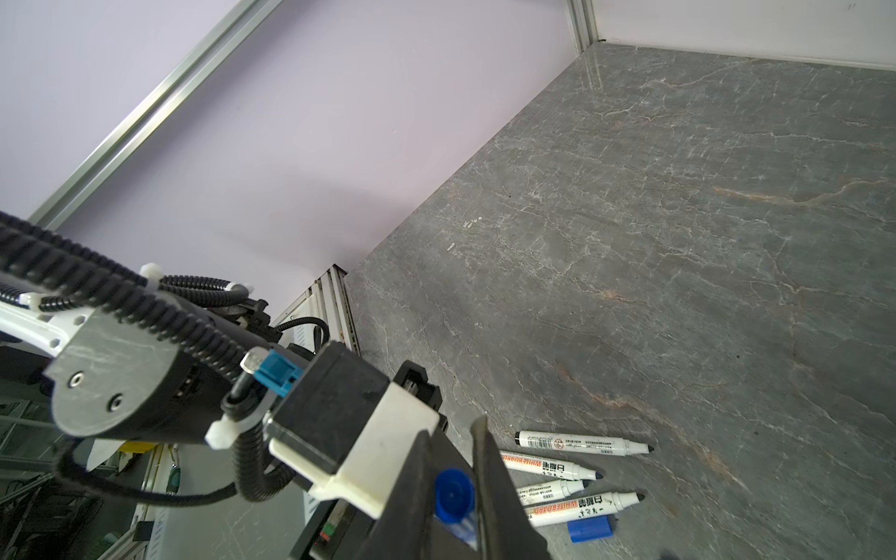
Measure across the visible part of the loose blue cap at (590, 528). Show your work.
Physical size ~ 3.4 cm
Edge pixels: (568, 532), (610, 525)
Size in pixels = sqrt((610 - 568)**2 + (532 - 525)**2) = 43 px
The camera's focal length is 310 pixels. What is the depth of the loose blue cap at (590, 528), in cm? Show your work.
Distance from the camera = focal length * physical size / size in pixels = 310 * 3.4 / 43 = 24.5 cm
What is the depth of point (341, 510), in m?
0.144
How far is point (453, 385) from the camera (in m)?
0.413
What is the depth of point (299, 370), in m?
0.109
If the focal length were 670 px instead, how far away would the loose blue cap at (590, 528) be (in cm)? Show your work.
Distance from the camera = focal length * physical size / size in pixels = 670 * 3.4 / 43 = 53.0 cm
